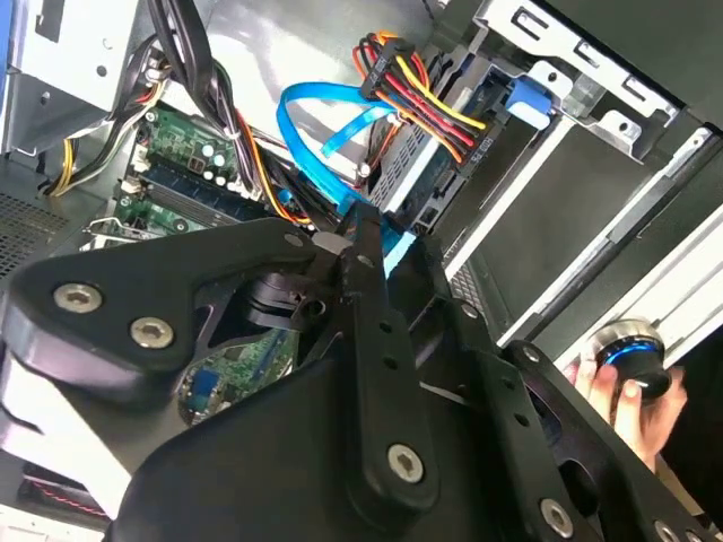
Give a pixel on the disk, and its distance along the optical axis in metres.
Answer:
(524,104), 0.162 metres

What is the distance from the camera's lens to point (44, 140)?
193 mm

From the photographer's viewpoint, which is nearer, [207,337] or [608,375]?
[207,337]

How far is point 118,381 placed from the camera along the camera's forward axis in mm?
62

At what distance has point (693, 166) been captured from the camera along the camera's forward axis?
16.7 cm

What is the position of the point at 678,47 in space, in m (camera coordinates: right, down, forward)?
(0.103, -0.071, 0.143)

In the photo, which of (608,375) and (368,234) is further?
(608,375)

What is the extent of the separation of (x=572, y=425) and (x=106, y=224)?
33.7 cm

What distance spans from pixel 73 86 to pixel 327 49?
182 mm

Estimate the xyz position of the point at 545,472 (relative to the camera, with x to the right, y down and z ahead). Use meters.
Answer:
(0.030, 0.033, 0.073)

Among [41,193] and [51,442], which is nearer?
[51,442]

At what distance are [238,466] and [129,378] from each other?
0.77 inches

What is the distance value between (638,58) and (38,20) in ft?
0.65

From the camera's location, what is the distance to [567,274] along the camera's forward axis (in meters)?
0.20

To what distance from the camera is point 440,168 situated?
0.19m

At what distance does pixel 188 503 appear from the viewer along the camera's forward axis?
53mm

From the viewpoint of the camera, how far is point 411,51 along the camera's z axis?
0.17 metres

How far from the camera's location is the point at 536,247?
0.859 ft
